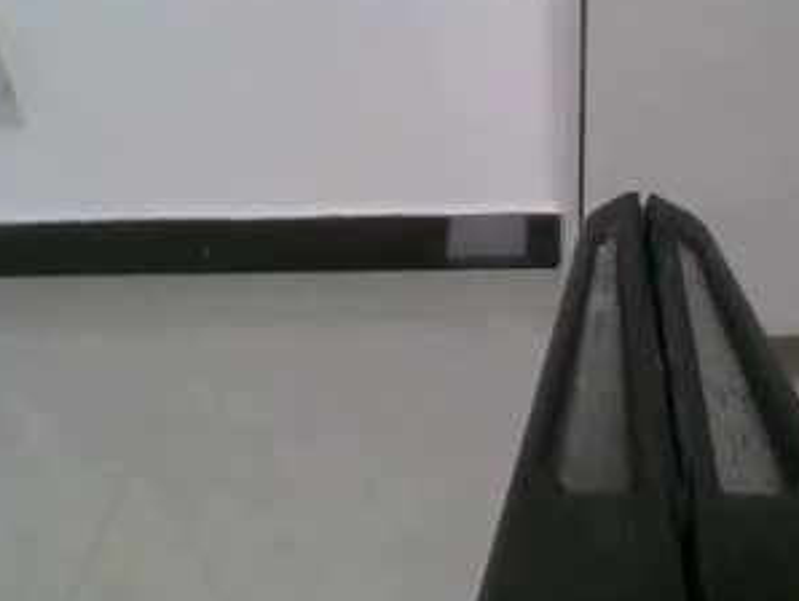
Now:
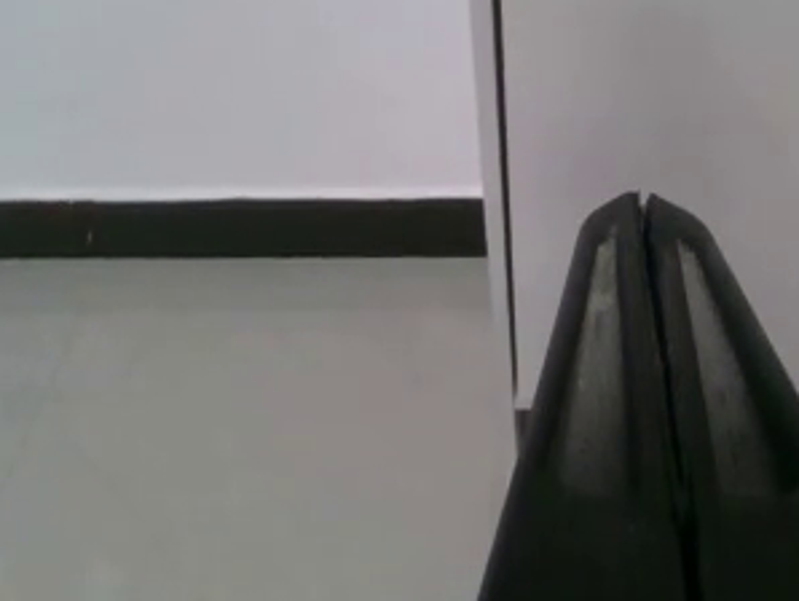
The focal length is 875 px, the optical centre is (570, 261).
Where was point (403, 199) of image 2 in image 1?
[472, 215]
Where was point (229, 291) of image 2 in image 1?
[325, 294]
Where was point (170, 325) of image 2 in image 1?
[277, 320]
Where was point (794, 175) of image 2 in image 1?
[796, 121]
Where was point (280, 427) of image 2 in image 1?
[375, 394]
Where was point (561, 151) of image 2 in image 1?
[633, 101]
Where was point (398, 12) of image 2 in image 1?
[479, 54]
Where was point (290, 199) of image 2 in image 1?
[380, 216]
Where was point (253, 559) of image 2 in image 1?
[360, 491]
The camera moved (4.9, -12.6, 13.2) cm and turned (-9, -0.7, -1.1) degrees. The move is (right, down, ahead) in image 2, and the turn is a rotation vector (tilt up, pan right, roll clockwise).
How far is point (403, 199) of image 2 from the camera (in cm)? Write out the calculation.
In image 1: (472, 215)
Lens distortion: small
Without the rotation = (472, 215) rotated by (9, 0.7, 1.1) degrees = (483, 73)
Shift in y = 73 - 199 = -126 px
Pixels from centre = 73 - 261 = -188 px
Depth = (focal length * move down - pixels from centre * move ahead) / shift = (875 * (-12.6) - (-188) * 13.2) / (-126) = (-11025 - (-2481.6)) / (-126) = -8543.4 / (-126) = 67.8 cm
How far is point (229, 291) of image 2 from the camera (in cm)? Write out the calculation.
In image 1: (325, 294)
Lens distortion: small
Without the rotation = (325, 294) rotated by (9, 0.7, 1.1) degrees = (336, 152)
Shift in y = 152 - 291 = -139 px
Pixels from centre = 152 - 261 = -109 px
Depth = (focal length * move down - pixels from centre * move ahead) / shift = (875 * (-12.6) - (-109) * 13.2) / (-139) = (-11025 - (-1438.8)) / (-139) = -9586.2 / (-139) = 69.0 cm
